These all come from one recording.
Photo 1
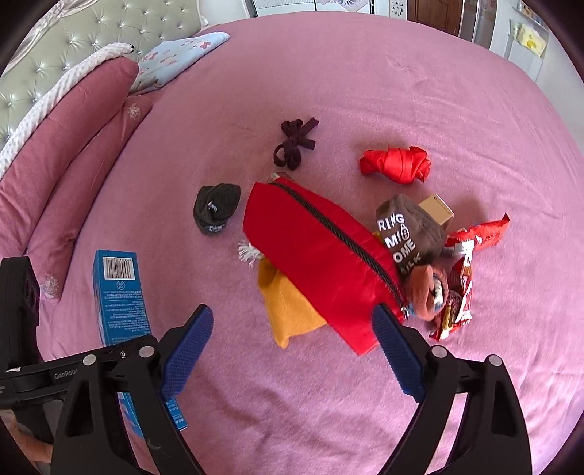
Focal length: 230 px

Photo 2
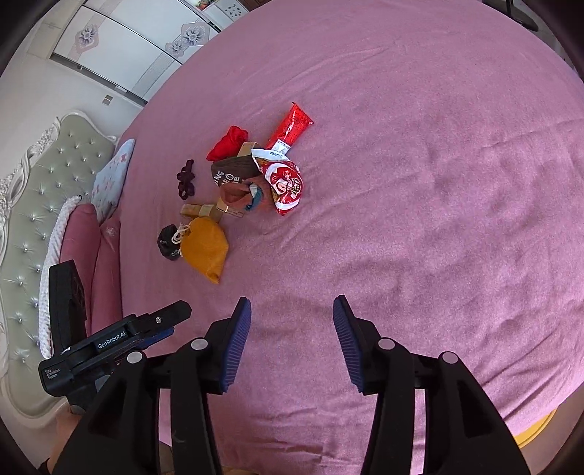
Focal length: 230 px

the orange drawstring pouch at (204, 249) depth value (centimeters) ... 33
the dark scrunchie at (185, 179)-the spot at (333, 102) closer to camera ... spot at (333, 102)
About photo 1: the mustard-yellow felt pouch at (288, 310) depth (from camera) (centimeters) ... 19
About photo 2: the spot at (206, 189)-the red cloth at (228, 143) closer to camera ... red cloth at (228, 143)
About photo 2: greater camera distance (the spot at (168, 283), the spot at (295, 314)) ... spot at (168, 283)
